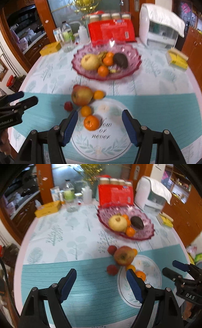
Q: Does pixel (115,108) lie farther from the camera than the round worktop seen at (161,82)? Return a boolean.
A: False
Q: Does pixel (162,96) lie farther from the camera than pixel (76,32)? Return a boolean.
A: False
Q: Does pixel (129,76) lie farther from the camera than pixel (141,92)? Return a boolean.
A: True
